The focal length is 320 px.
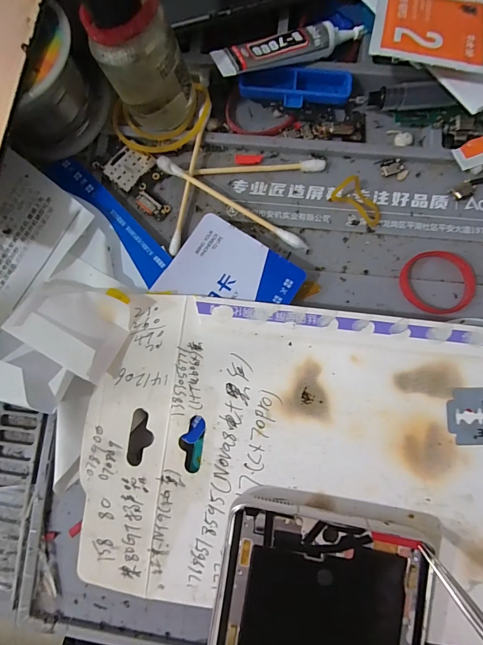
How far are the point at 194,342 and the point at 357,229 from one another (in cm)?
9.1

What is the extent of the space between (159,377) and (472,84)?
17.8 centimetres

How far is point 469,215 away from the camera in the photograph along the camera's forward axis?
146 mm

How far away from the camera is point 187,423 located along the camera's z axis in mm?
128

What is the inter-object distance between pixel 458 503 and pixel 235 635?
0.096 meters

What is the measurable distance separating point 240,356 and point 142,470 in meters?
0.060

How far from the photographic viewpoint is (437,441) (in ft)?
0.414

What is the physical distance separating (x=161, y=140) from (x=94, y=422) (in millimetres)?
131

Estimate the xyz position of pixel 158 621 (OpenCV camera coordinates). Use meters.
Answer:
(-0.034, 0.120, 0.128)

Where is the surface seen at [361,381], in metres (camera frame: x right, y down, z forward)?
(0.049, 0.024, 0.129)

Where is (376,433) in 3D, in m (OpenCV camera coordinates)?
(0.054, 0.044, 0.127)

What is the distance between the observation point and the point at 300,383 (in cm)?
13.1

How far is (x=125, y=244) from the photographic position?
0.473 ft

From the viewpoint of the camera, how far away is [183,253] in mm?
141

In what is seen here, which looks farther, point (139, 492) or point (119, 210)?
point (119, 210)

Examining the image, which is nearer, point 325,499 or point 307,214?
point 325,499

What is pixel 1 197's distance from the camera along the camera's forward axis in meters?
0.147

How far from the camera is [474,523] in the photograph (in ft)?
0.400

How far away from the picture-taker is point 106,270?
137mm

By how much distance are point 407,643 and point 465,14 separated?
243 mm

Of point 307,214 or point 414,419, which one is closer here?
point 414,419
